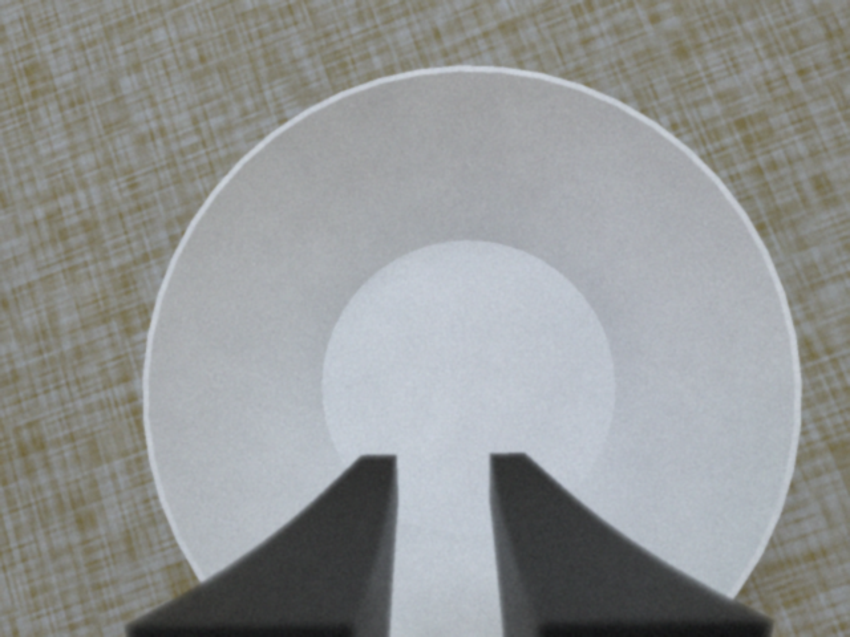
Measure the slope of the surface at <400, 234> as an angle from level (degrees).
60
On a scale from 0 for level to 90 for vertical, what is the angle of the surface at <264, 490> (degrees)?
61
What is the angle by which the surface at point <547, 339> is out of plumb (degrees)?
90
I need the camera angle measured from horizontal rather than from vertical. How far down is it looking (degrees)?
82
